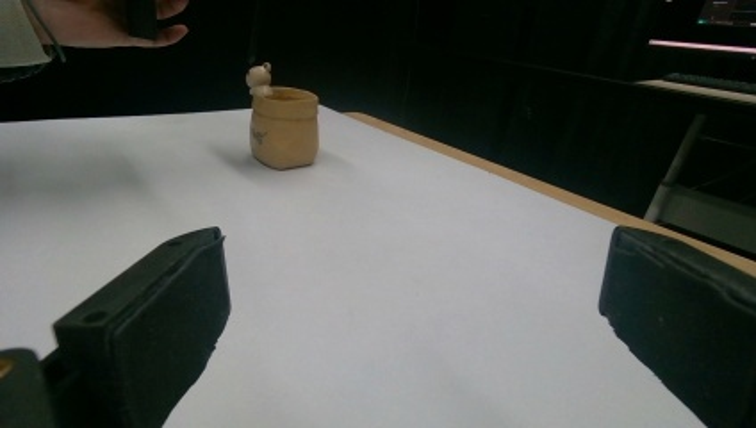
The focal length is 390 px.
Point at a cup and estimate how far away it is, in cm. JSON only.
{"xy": [284, 143], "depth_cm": 42.3}
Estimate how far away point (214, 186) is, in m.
0.382
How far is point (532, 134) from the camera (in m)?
1.796
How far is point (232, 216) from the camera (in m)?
0.333
